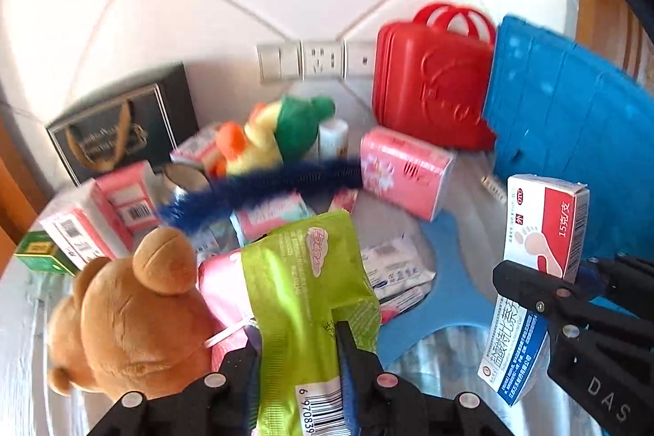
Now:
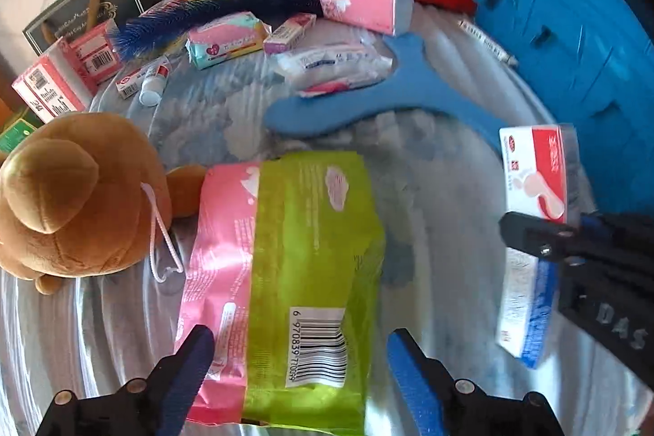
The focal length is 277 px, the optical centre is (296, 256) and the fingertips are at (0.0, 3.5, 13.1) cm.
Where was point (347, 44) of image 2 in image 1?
[396, 252]
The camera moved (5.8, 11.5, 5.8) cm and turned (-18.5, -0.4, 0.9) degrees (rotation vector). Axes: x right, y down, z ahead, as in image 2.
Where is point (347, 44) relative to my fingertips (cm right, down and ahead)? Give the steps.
Match in image 1: (396, 252)
Lens distortion: too large to triangulate
Depth ≈ 21.1 cm
Right of the camera ≈ 5.0 cm
Down from the camera ≈ -20.9 cm
Offset = (right, down, depth) - fingertips = (5.0, -20.9, 21.1) - (0.0, 3.5, 13.1) = (5.0, -24.4, 8.0) cm
Between the fingers? no
